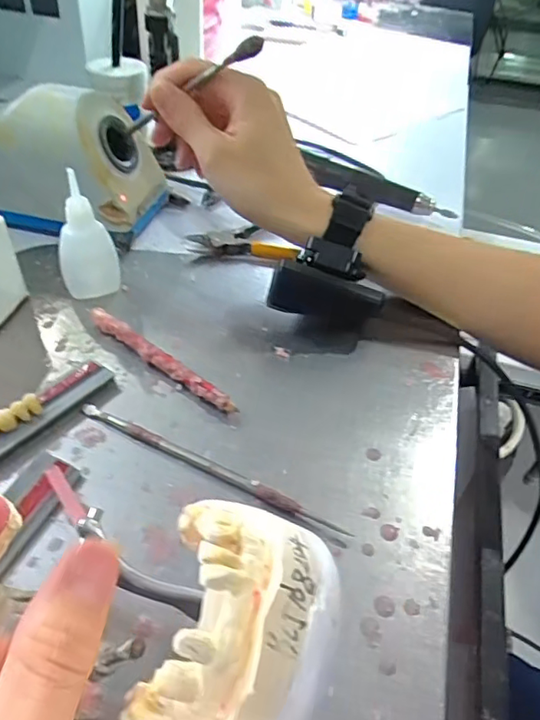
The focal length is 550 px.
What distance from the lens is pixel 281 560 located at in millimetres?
140

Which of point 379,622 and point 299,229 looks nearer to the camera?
point 379,622

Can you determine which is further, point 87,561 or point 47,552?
point 47,552

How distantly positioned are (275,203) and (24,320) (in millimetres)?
176

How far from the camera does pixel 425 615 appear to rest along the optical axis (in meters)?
0.232

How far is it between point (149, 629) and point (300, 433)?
0.121 meters

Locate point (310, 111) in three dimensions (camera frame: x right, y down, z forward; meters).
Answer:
(0.096, -0.590, 1.314)

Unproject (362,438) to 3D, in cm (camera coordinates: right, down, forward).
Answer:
(5.0, 4.2, 29.8)

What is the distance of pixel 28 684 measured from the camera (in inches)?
4.67

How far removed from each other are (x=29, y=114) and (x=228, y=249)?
0.167m

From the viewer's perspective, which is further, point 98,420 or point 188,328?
point 188,328

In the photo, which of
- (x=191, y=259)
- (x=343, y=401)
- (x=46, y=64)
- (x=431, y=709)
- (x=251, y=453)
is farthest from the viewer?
(x=46, y=64)

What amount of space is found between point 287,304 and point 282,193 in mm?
69

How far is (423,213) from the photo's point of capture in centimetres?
47.6

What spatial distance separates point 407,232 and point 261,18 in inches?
31.86

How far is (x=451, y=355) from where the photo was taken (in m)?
0.360

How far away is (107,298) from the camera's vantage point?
37.6 centimetres

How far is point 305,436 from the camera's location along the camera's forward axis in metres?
0.295

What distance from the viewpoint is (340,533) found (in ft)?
0.830

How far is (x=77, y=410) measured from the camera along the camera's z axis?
298 mm

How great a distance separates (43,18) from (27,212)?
0.367 meters

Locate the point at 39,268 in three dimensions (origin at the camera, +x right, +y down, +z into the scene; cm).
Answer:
(-16.7, -6.7, 40.1)

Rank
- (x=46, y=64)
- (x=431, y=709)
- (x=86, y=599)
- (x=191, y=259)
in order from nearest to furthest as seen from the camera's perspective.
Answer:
(x=86, y=599)
(x=431, y=709)
(x=191, y=259)
(x=46, y=64)
